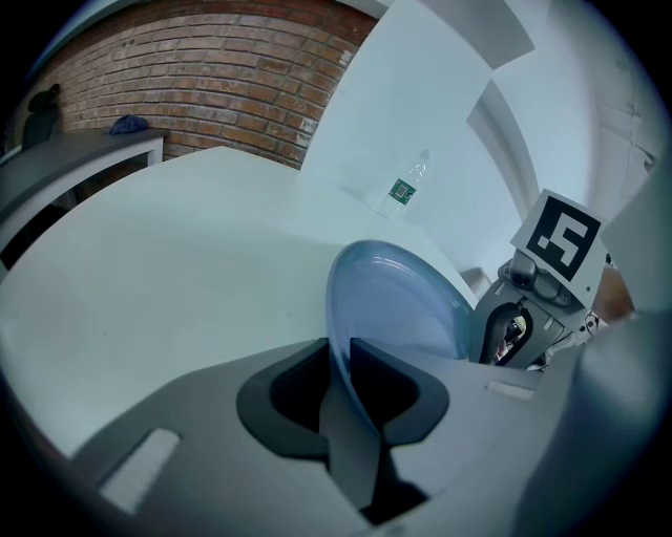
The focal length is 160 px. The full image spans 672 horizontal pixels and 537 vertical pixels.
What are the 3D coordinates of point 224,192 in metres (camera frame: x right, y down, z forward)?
(-0.163, -0.103, 0.185)

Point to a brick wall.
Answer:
(200,85)

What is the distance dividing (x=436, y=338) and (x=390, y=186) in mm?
481

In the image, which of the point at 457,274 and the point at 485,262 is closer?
the point at 457,274

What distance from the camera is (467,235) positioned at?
64.2 cm

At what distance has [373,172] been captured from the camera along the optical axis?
455 millimetres

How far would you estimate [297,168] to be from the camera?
582mm

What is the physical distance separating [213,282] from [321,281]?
97 mm

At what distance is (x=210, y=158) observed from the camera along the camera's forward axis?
246 millimetres

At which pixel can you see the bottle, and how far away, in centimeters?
(403,188), 40.1 centimeters

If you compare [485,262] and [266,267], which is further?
[485,262]

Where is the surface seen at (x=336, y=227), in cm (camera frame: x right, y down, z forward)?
(-0.3, -6.4, 26.6)

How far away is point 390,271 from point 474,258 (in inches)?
35.81

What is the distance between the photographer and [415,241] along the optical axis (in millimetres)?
436

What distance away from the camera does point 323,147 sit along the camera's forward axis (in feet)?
1.306

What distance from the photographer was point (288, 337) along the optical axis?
105mm

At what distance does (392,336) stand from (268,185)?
1.030 ft

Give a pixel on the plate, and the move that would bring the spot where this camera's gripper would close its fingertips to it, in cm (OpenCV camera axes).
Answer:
(403, 303), offset (6.7, -0.8, 6.2)

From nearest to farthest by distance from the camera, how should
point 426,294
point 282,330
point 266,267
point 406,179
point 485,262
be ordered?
point 282,330, point 266,267, point 426,294, point 406,179, point 485,262

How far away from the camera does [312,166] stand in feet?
1.412
